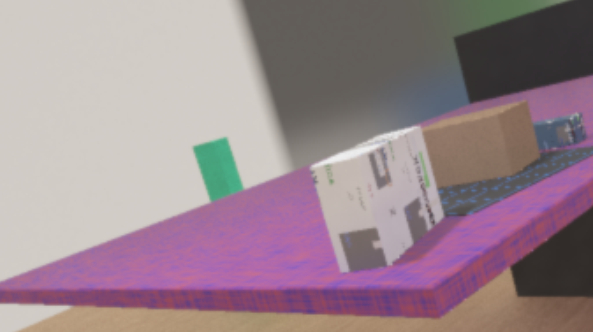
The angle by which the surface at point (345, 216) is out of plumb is 0 deg.
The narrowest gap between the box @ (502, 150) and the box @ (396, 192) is 164 mm.
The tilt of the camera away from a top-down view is 86 deg.
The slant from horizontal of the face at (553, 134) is 90 deg.
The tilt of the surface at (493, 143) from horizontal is 89 deg.
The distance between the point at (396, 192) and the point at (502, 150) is 264 mm.
